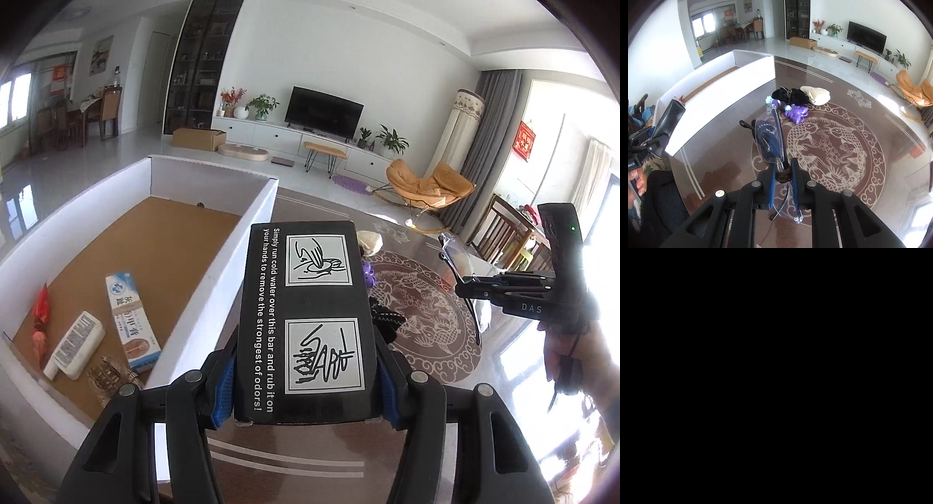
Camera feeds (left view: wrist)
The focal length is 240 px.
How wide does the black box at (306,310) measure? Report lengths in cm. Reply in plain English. The black box at (306,310) is approximately 5.5 cm in width.
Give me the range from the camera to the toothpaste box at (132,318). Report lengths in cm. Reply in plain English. The toothpaste box at (132,318) lies at roughly 21.4 cm from the camera.
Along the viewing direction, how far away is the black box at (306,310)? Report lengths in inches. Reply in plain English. The distance from the camera to the black box at (306,310) is 3.8 in.
